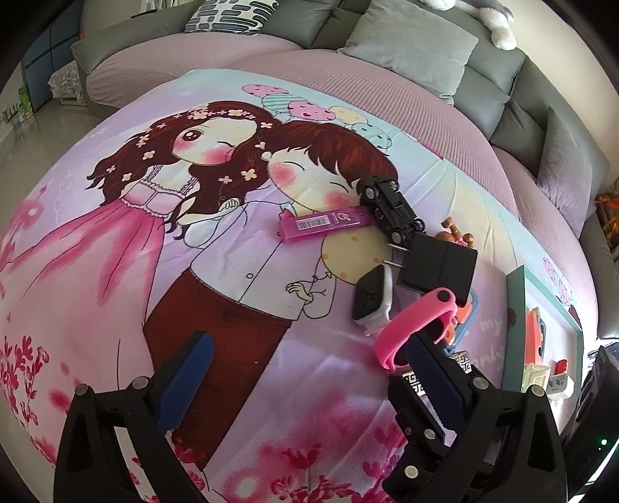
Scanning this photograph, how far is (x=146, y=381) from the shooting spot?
65 millimetres

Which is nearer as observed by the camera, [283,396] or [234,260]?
[283,396]

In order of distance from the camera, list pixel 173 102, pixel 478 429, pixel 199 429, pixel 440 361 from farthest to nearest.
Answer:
pixel 173 102, pixel 199 429, pixel 440 361, pixel 478 429

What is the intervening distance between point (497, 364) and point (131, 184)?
398mm

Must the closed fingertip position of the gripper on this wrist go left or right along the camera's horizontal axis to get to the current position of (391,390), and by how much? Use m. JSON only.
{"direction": "right", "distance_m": 0.054}

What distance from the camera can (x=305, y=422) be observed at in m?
0.124

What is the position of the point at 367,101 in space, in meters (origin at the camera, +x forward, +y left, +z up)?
(0.354, -0.109, 0.304)

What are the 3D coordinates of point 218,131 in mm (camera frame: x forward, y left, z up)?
(206, 94, 141)

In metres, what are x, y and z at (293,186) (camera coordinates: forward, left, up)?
(0.200, 0.013, 0.070)

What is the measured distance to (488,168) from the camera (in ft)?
1.265

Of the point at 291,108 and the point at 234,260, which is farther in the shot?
the point at 291,108

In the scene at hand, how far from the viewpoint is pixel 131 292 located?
128 mm

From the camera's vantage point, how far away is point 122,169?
16.5cm

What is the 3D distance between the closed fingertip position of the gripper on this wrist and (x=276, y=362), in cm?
3.2

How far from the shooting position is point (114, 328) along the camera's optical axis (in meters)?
0.113

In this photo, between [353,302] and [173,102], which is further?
[173,102]

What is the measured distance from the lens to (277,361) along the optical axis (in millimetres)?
138

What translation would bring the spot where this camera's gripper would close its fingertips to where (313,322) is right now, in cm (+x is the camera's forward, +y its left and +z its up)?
(2.5, -0.4, -0.2)

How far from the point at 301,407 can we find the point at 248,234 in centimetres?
12.6

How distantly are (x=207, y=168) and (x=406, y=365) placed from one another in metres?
0.226

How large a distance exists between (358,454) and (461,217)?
0.272m

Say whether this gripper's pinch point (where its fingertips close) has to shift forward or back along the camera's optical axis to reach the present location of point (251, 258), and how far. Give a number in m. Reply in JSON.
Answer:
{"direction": "forward", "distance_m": 0.034}

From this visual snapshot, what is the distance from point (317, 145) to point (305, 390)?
227mm

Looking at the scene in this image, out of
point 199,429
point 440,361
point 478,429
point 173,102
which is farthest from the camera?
point 173,102

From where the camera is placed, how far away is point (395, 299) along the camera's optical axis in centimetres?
17.8

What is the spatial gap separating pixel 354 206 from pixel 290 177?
0.207 ft

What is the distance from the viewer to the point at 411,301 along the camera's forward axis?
0.175 m
